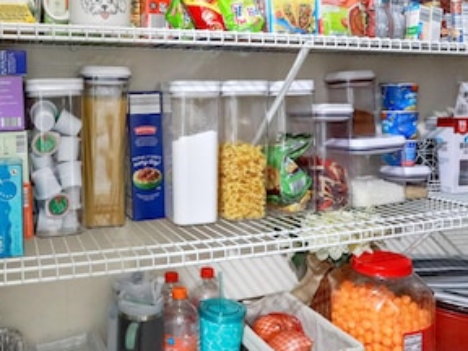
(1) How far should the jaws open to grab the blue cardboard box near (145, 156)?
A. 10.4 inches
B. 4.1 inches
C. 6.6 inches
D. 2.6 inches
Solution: D
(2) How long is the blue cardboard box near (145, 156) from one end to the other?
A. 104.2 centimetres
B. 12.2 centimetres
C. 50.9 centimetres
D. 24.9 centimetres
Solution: D
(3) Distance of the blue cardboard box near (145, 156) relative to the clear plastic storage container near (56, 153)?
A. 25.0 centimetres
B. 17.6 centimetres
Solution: B
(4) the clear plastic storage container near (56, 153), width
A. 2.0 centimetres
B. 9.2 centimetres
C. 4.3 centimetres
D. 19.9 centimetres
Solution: B
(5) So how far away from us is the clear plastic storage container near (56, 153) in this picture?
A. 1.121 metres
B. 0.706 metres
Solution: A
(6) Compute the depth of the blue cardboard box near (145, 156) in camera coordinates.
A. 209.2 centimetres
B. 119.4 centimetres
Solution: B
